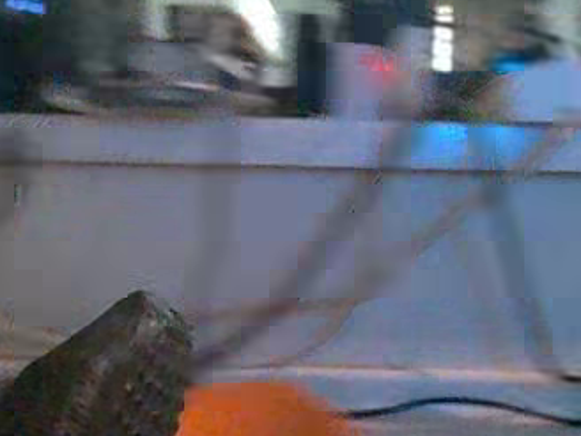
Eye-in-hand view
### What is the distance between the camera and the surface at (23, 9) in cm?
62.3cm

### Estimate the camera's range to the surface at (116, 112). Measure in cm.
52.6cm

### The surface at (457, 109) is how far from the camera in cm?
52.1cm

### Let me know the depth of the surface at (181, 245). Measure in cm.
55.9cm

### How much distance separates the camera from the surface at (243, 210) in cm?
54.9cm

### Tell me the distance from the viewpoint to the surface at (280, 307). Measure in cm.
55.2cm

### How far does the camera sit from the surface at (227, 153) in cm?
54.4cm

